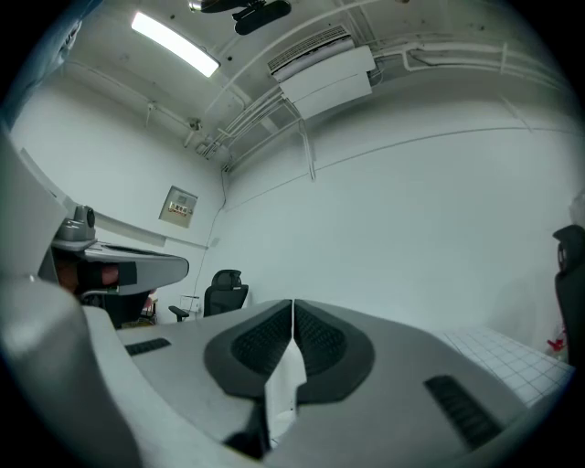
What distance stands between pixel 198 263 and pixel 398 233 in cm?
234.9

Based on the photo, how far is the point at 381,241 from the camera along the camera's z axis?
803mm

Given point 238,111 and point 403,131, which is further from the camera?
point 238,111

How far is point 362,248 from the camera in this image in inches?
34.00

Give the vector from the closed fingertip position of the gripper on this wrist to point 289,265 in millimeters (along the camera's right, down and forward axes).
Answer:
(-38, 236, 1041)

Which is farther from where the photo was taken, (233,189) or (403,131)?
(233,189)

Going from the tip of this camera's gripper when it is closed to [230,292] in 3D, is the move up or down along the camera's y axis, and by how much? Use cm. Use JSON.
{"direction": "down", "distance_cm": 45.9}

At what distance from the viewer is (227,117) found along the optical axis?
1593 mm

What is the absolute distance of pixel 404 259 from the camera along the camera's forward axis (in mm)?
696

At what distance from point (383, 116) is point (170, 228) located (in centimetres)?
285.0

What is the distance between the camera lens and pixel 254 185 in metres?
1.822

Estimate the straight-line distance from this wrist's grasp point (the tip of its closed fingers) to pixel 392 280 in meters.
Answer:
0.874

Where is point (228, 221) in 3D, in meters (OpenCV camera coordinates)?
(-0.979, -0.145, 1.947)

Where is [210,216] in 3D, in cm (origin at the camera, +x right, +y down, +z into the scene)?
(-134.9, -24.4, 202.0)

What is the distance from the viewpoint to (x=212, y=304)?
0.855m

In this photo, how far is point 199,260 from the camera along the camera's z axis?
179.5cm

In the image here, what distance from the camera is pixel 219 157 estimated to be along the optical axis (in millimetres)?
2112

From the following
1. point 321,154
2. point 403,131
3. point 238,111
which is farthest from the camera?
point 238,111

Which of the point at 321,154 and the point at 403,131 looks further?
the point at 321,154

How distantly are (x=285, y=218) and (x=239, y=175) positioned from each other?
1501 mm

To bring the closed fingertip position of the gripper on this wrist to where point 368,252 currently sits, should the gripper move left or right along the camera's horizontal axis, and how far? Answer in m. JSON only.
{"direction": "right", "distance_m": 0.489}

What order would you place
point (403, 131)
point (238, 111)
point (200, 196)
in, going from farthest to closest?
1. point (200, 196)
2. point (238, 111)
3. point (403, 131)

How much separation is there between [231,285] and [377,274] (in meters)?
1.088

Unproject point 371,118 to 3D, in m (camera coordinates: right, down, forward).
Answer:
(0.793, -1.165, 1.078)

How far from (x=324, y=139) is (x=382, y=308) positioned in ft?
5.358

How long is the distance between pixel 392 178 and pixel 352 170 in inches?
13.19

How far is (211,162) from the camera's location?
2.111 meters
